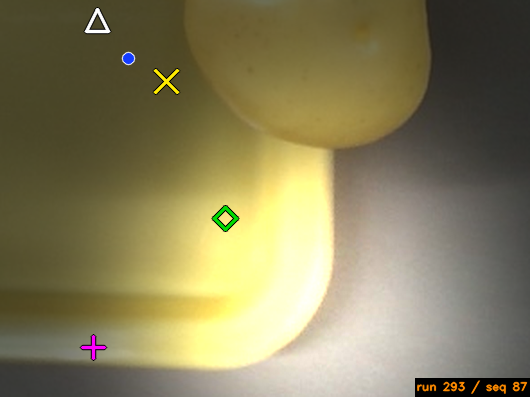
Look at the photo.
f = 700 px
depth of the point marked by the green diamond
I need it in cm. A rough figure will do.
24 cm
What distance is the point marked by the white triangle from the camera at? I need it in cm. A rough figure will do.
26 cm
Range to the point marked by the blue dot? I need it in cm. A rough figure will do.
26 cm
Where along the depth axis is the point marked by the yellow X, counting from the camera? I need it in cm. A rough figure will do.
25 cm
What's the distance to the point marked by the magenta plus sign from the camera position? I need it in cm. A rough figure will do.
22 cm
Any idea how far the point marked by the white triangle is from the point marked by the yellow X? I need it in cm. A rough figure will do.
4 cm
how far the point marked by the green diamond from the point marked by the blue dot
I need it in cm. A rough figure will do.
7 cm
